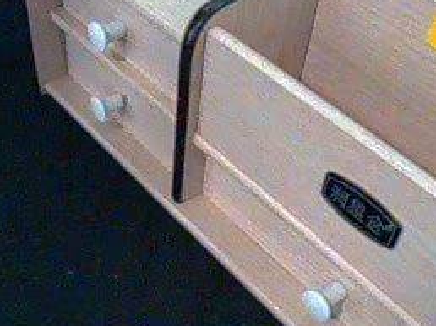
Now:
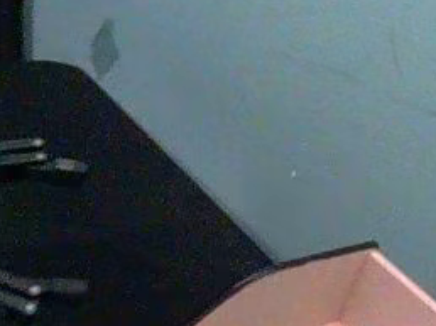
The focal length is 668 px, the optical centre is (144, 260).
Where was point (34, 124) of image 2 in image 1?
out of view
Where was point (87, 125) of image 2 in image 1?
out of view
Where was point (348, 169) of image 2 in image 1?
out of view
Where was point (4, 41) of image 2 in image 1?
out of view
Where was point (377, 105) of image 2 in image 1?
out of view
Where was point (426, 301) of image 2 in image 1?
out of view
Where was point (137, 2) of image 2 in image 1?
out of view
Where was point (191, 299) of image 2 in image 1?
out of view
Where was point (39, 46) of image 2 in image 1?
out of view
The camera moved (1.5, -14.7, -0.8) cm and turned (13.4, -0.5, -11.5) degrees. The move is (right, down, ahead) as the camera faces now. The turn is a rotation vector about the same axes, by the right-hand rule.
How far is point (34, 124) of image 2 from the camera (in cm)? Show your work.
Match in image 1: out of view, so can't triangulate
Estimated depth ≈ 70.4 cm
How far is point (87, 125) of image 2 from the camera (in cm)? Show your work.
Match in image 1: out of view, so can't triangulate
Estimated depth ≈ 71.9 cm
